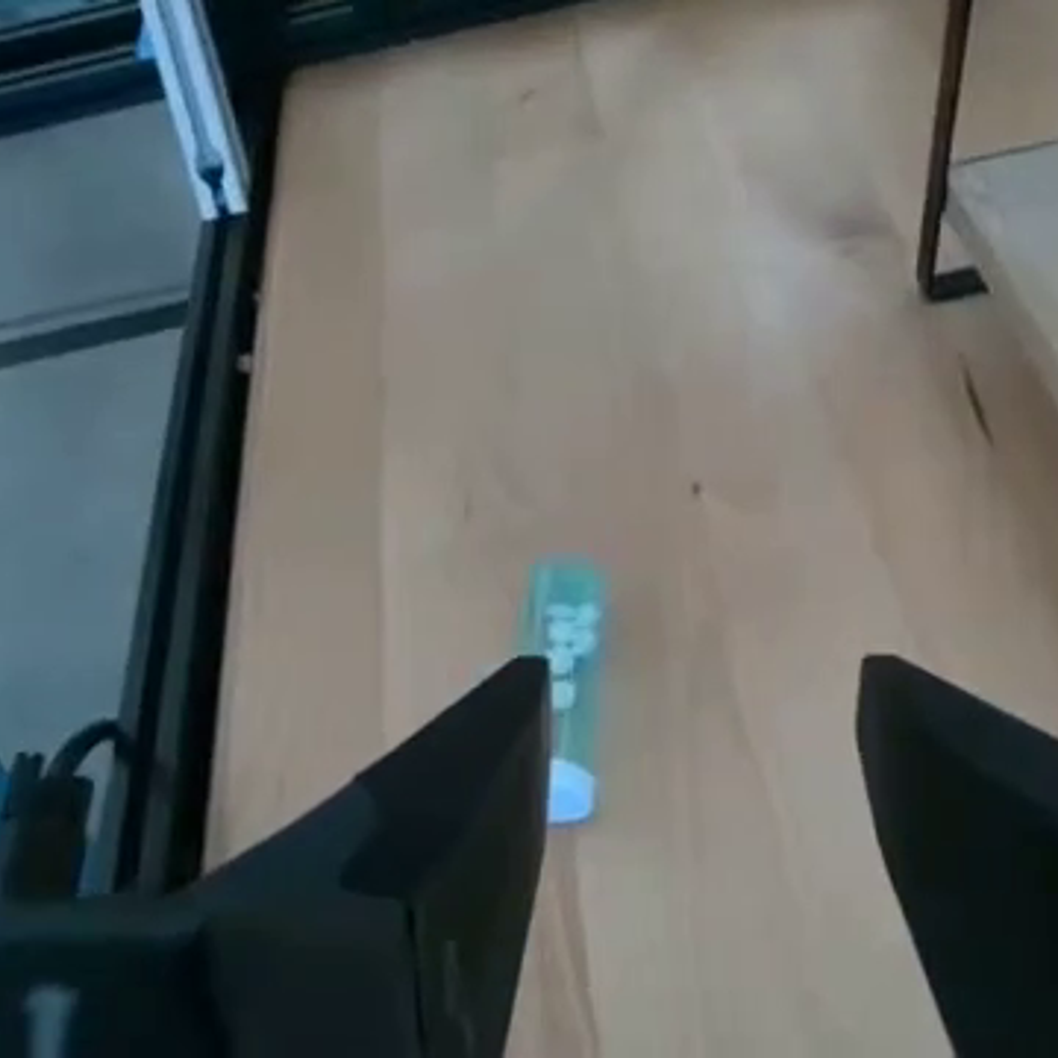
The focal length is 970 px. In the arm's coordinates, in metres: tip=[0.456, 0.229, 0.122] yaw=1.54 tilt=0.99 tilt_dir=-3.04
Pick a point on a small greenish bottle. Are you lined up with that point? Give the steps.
Small greenish bottle: pixel (565, 606)
Going straight down, the gripper lands at: (799, 951)
Error right in the picture: about -0.054 m
Error up in the picture: about 0.088 m
Picture right, in the arm's axes = (cos(yaw), sin(yaw)) = (cos(1.54), sin(1.54)) = (0.031, 1.000)
Picture up, in the arm's axes = (-sin(yaw), cos(yaw)) = (-1.000, 0.031)
Move = error right * picture right + error up * picture up = -0.054 * (0.031, 1.000) + 0.088 * (-1.000, 0.031) = (-0.090, -0.051) m
Goal = tip + move = (0.456, 0.229) + (-0.090, -0.051) = (0.366, 0.178) m
Distance to move = sqrt((-0.090)^2 + (-0.051)^2) = 0.103 m
Lined up (within 0.02 m)? 0.103 >= 0.02, so no
